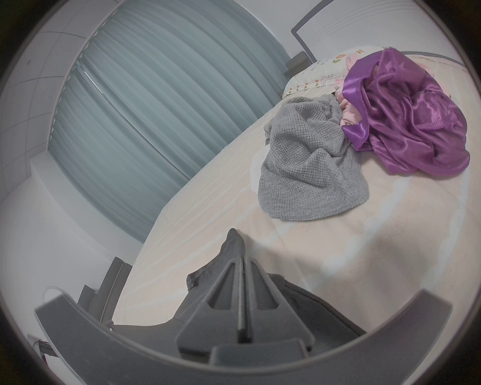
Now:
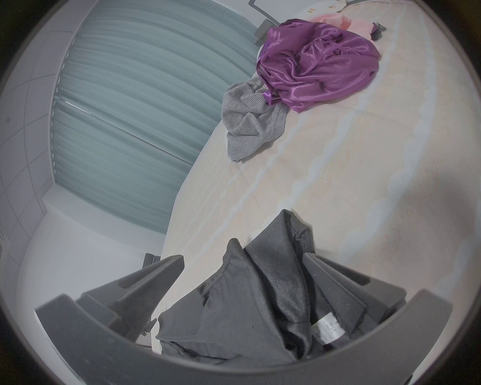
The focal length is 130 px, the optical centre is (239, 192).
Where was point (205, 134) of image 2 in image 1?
[211, 152]
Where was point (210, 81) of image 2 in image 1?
[231, 99]
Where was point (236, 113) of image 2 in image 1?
[297, 142]
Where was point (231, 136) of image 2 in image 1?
[273, 173]
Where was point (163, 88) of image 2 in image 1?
[182, 92]
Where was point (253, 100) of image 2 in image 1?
[329, 131]
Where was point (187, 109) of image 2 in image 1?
[199, 120]
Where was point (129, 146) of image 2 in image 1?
[129, 140]
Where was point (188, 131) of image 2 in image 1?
[194, 143]
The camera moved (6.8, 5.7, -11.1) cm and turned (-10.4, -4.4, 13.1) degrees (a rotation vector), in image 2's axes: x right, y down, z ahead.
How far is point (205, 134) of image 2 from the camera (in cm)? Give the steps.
Same point in image 1: (211, 152)
Lens distortion: small
Without the rotation = (211, 152) rotated by (10.4, 4.4, -13.1) degrees = (208, 132)
Shift in x = 208 - 205 = 3 px, too small to triangulate
Estimated depth ≈ 135.6 cm
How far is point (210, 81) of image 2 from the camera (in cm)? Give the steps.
Same point in image 1: (231, 99)
Lens distortion: too large to triangulate
Estimated depth ≈ 103.2 cm
